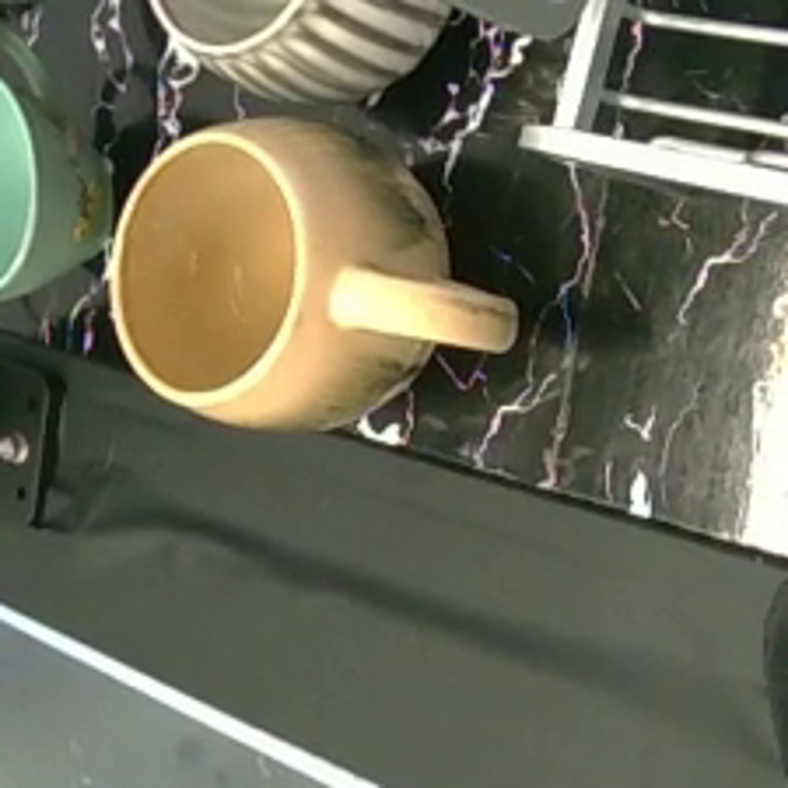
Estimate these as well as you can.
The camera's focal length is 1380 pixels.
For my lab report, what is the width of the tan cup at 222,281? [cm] about 10.9 centimetres
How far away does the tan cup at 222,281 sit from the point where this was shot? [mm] about 470 millimetres
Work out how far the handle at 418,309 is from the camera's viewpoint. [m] about 0.391 metres
